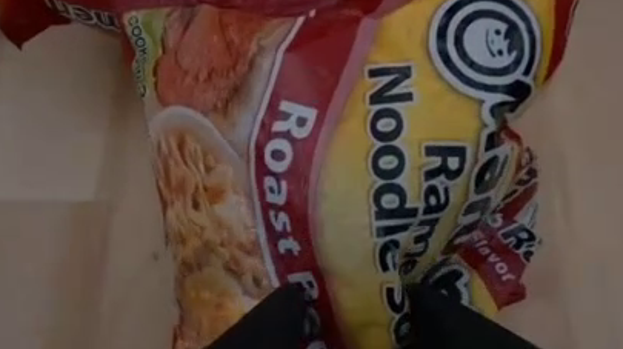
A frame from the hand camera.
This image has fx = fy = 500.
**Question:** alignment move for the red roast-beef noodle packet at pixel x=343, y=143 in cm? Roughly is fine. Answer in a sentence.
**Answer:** Adjust 1 centimetre left and 4 centimetres up.

